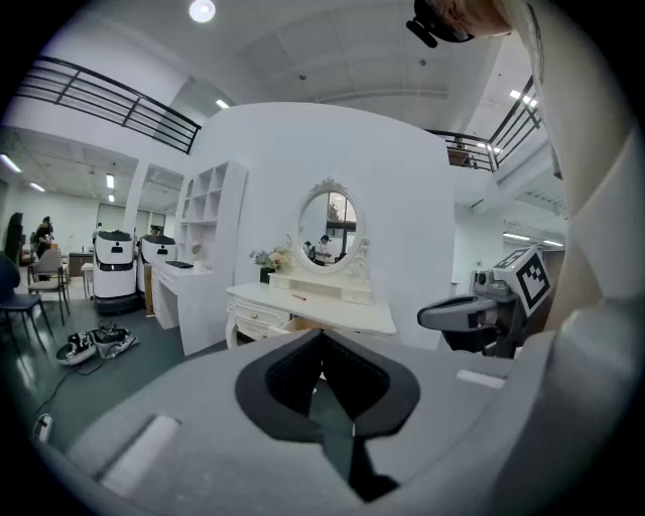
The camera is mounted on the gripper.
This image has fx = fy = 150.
Give me the range from the camera to the white shelf desk near (201, 278). (in centimetres) Leave out the unit.
Answer:
118.1
Which of these is closer to the viewer: the table near (312, 308) or point (332, 158)?
Answer:
table near (312, 308)
Report the point-to-point distance between the table near (312, 308) and point (184, 216). (in centimetres) Leave out the unit.
Answer:
213.8
Which one's nearer, point (401, 189) or point (219, 313)?
Answer:
point (401, 189)
